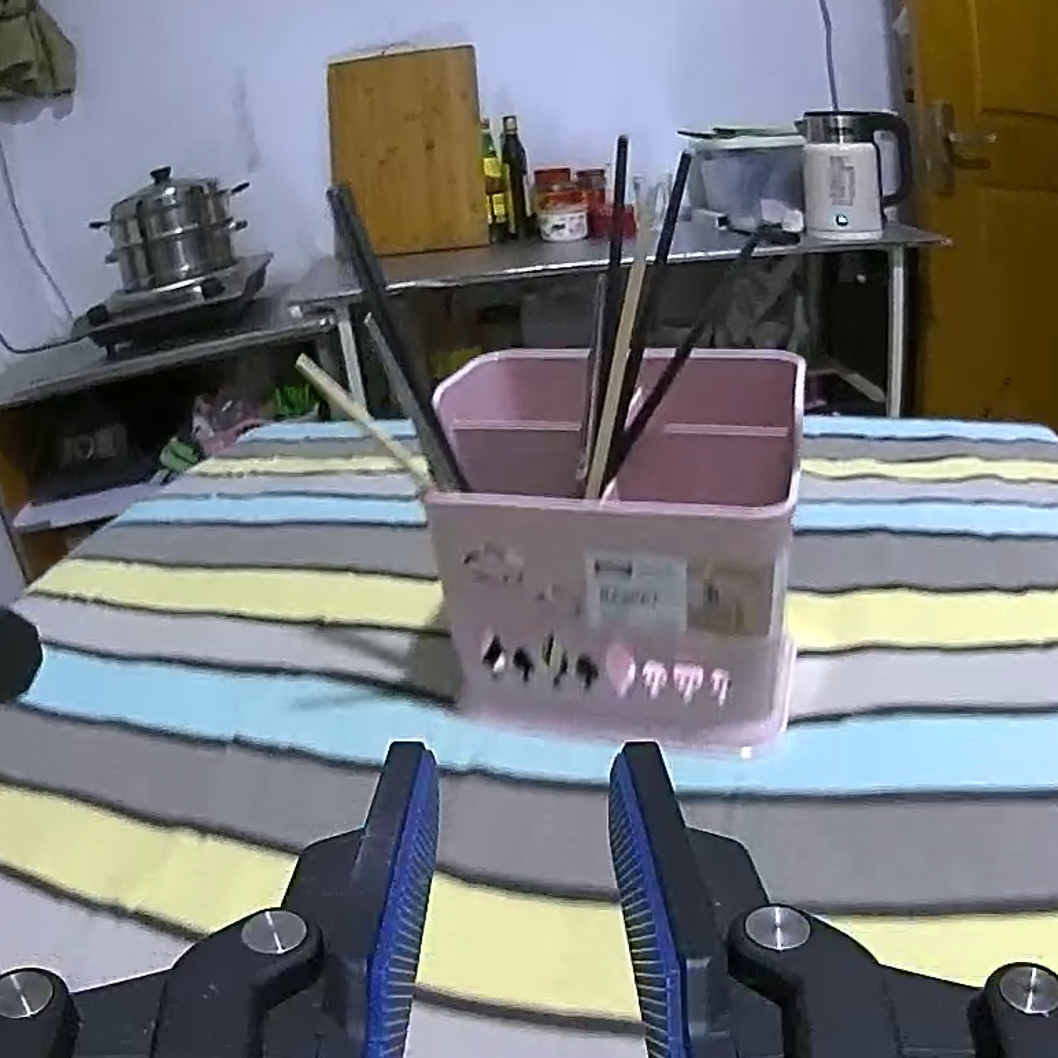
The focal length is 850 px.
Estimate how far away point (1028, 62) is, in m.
1.263
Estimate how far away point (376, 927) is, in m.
0.081
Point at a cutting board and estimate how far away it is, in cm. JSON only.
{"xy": [403, 111], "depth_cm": 154.3}
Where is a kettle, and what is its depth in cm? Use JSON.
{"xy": [853, 178], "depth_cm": 127.8}
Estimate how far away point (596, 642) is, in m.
0.332
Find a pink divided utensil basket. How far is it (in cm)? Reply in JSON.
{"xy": [632, 611], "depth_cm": 31.8}
